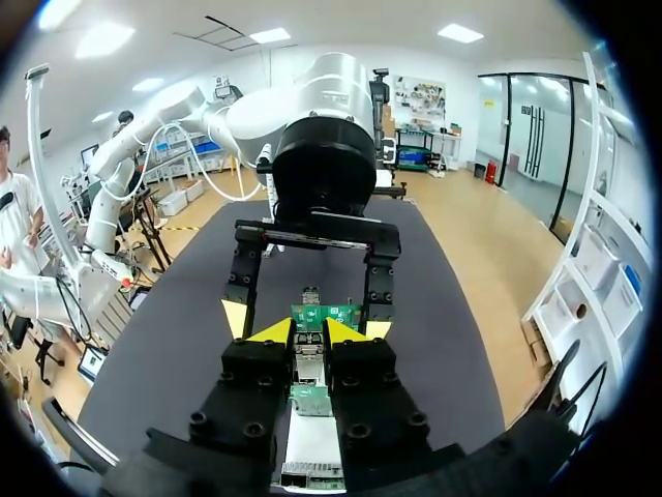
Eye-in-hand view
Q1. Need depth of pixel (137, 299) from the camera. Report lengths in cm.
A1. 85.1

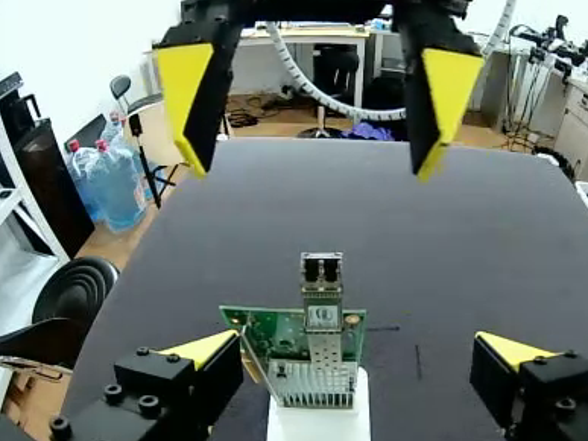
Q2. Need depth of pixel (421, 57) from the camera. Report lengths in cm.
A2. 10.3

